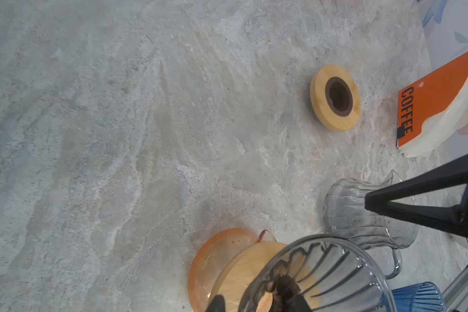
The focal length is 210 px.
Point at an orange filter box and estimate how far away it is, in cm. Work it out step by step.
Location: (425, 99)
Edges: (427, 75), (458, 128)
Size in pixels = √((458 - 427)² + (128 - 75)²) = 61 px
True size ≈ 11.1 cm
Depth = focal length · true size / size in pixels = 210 · 11.1 / 61 = 38.2 cm
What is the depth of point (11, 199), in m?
0.17
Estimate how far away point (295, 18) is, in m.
0.34
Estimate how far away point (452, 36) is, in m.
0.55
